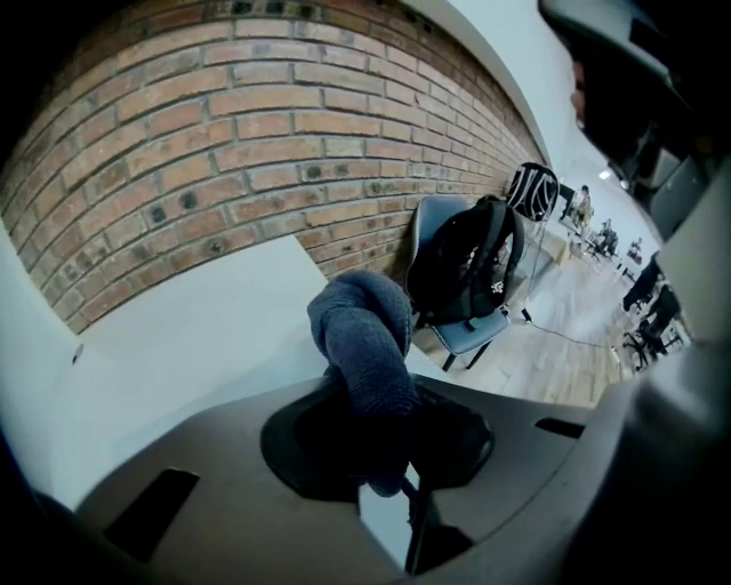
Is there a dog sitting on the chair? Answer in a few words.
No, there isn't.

Which one is less deep in the scene, the backpack at (470, 269) or the cloth at (366, 337)?
The cloth

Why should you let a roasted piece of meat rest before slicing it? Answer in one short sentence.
Resting helps the meat keep more of its juices when it is cut.

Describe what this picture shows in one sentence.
A wide-angle view from a gripper shows a dark bluish cloth held above a white surface, with a brick wall, a chair holding a black backpack, and people in a bright room behind.

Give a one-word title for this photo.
Workspace

